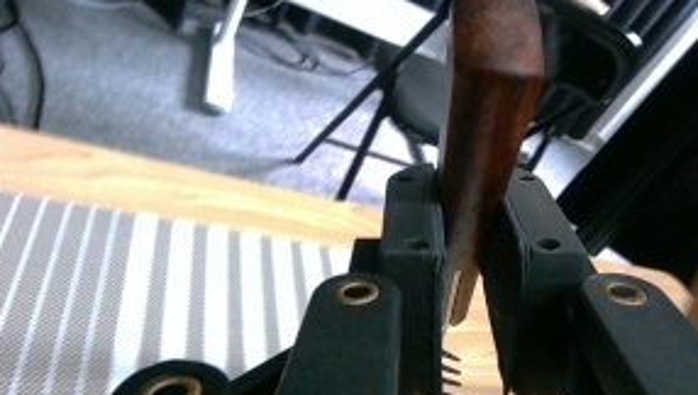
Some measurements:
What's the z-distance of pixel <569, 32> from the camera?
Approx. 91.0 cm
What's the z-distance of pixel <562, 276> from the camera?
Approx. 7.5 cm
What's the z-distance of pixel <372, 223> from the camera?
Approx. 45.5 cm
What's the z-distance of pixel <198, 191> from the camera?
Approx. 39.5 cm
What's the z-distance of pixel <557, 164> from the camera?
Approx. 228.5 cm
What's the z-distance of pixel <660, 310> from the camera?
Approx. 6.5 cm
